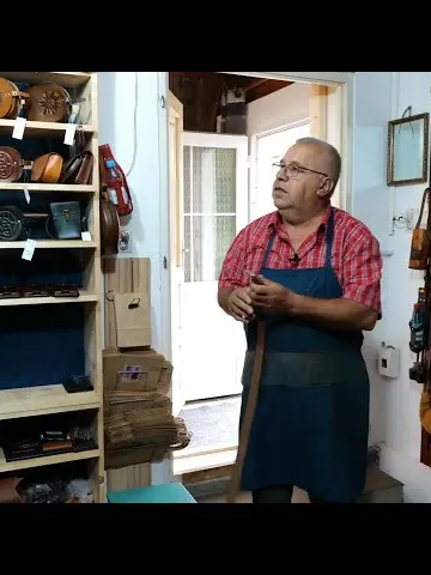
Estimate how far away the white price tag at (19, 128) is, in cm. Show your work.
Edge pixels: (21, 117), (16, 139)
Physical span ≈ 8.2 cm
Span in the image = √((21 − 16)² + (139 − 117)²) = 23 px
Focal length ≈ 540 px
Depth = focal length × physical span ÷ span in the image = 540 × 8.2 ÷ 23 = 192.5 cm
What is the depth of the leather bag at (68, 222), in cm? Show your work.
Edge pixels: (66, 201), (66, 239)
Physical span ≈ 14.8 cm
Span in the image = 239 − 201 = 38 px
Depth = focal length × physical span ÷ span in the image = 540 × 14.8 ÷ 38 = 210.3 cm
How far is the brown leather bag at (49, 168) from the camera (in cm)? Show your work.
Edge pixels: (31, 168), (62, 168)
Physical span ≈ 11.7 cm
Span in the image = 62 − 31 = 31 px
Depth = focal length × physical span ÷ span in the image = 540 × 11.7 ÷ 31 = 203.8 cm
